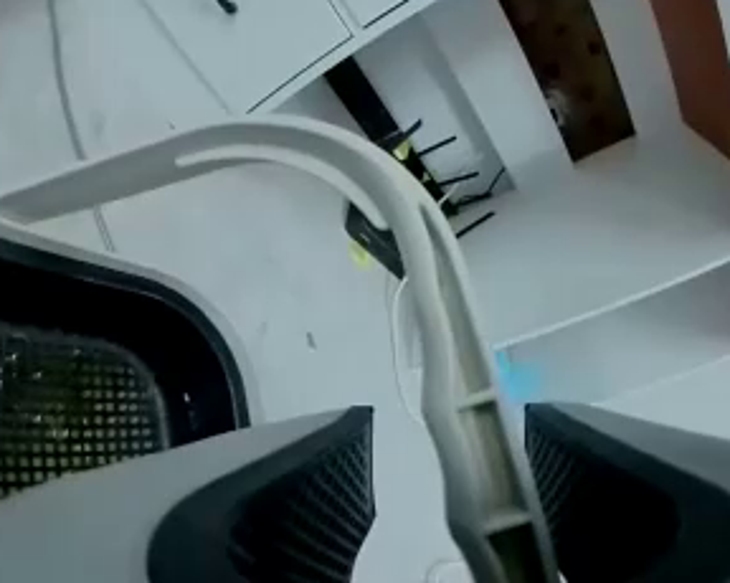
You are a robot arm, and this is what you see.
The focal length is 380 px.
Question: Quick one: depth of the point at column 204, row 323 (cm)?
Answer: 19.1 cm

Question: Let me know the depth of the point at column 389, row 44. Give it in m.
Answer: 0.744 m

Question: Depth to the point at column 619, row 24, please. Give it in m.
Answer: 0.531 m

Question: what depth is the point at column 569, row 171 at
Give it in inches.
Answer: 31.3 in

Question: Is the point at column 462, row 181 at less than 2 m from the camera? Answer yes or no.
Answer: yes

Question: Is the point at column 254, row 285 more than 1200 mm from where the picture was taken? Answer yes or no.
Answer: no

